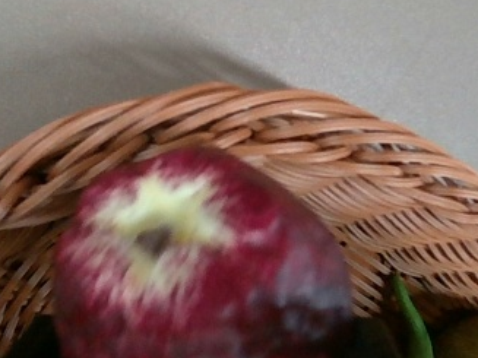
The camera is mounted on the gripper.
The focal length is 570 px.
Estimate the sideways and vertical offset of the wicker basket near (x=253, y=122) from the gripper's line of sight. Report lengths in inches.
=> right: 0.5 inches; up: 2.7 inches
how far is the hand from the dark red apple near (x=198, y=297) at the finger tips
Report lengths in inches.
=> 2.2 inches
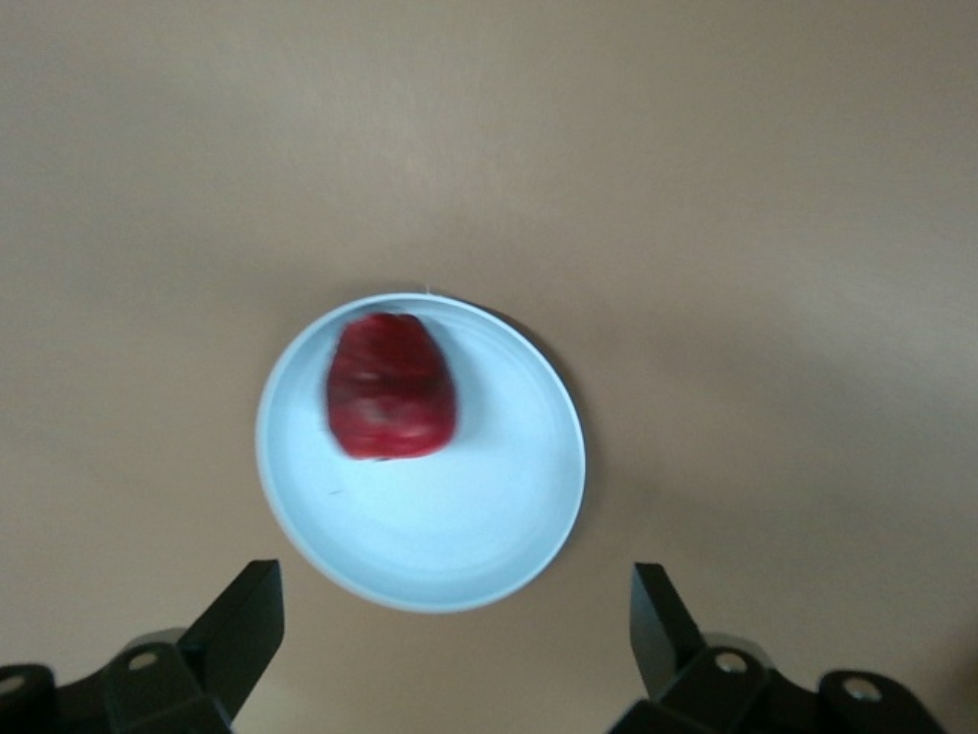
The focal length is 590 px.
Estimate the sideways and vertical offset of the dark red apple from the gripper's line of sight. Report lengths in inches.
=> left: 1.5 inches; up: 1.8 inches
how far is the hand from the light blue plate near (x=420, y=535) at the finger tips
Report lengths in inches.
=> 8.6 inches
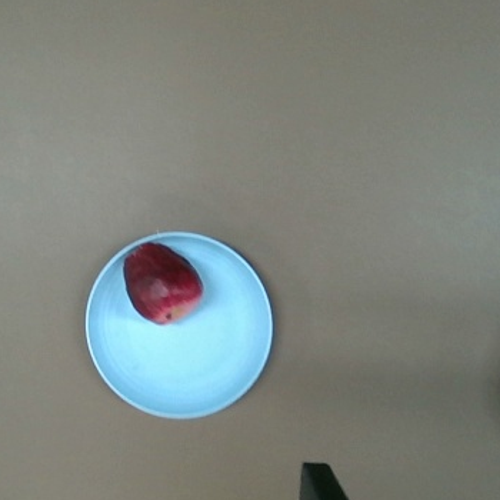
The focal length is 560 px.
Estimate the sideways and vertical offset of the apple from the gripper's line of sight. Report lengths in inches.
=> right: 0.1 inches; up: 1.3 inches
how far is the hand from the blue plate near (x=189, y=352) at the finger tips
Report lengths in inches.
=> 17.4 inches
